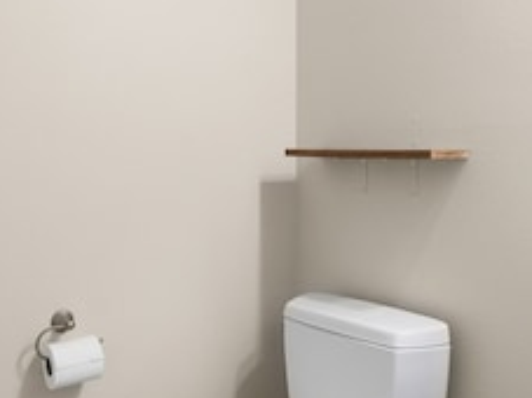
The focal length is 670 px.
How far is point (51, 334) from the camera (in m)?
1.694
